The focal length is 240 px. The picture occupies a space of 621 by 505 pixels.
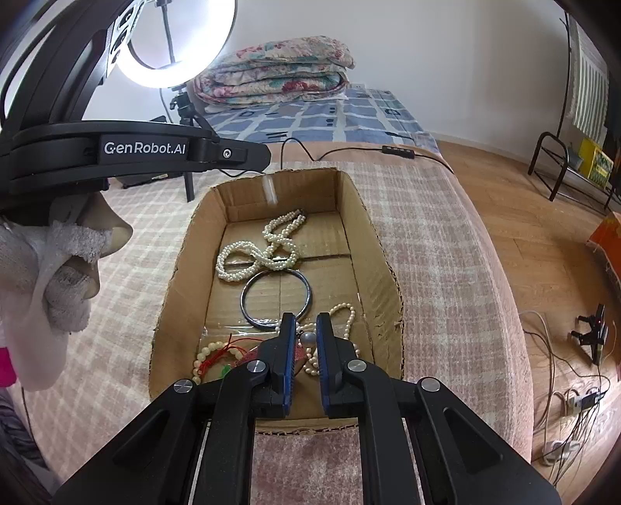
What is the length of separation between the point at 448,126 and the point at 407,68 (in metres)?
0.484

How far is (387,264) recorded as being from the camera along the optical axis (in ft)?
0.560

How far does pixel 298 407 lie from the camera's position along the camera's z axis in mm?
159

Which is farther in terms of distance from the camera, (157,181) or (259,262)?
(157,181)

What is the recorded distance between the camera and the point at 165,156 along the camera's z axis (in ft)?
0.257

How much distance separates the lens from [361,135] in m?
0.551

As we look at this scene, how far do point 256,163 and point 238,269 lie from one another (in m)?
0.140

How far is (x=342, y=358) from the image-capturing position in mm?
85

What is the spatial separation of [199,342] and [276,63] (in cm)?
109.4

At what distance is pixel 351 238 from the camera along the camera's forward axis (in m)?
0.255

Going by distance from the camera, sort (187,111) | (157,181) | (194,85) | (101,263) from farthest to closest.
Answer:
(194,85), (157,181), (187,111), (101,263)

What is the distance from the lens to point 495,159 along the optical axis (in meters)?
1.154

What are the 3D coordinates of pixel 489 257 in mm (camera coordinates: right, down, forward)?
(227, 0, 232)

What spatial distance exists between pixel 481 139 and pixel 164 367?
1.946 meters

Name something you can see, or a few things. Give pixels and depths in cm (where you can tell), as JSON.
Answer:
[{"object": "dark metal bangle", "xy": [248, 307]}, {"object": "thin pearl strand", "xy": [352, 312]}, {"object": "thick pearl rope", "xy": [268, 249]}, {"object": "open cardboard box", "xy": [388, 280], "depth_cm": 16.8}]

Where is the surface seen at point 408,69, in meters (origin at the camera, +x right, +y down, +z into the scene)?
(0.622, -1.145, 1.012)

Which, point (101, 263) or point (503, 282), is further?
point (101, 263)

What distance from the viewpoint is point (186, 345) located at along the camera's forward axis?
0.586 ft
